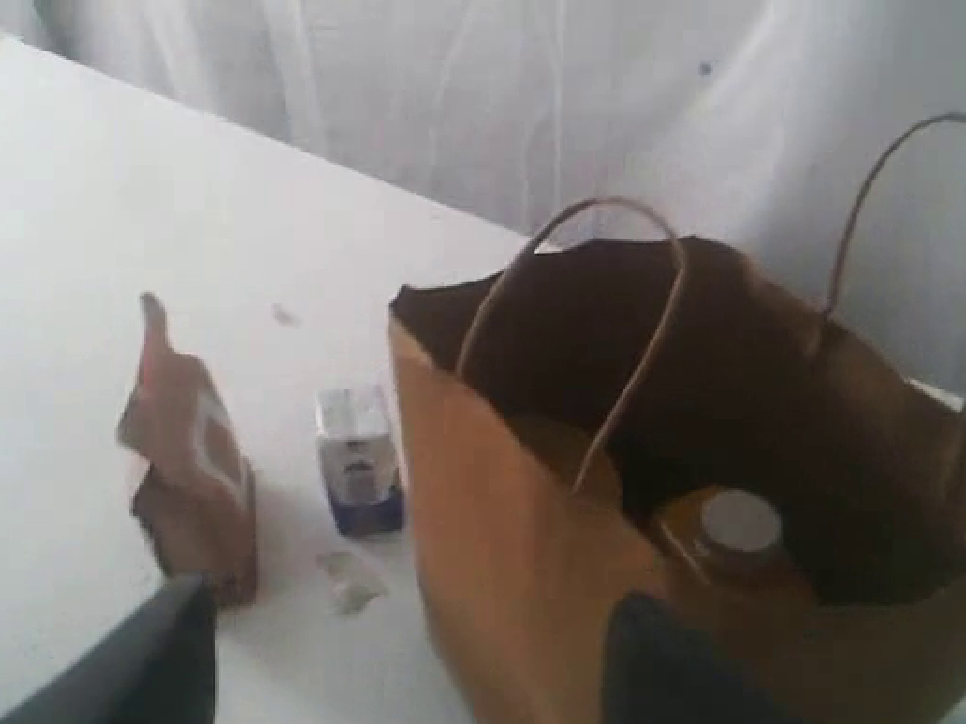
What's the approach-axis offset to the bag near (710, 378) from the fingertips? 334 millimeters
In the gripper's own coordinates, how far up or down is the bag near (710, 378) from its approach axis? down 77 millimeters
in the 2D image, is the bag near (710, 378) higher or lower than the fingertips higher
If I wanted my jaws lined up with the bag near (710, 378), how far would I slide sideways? right 154 millimeters
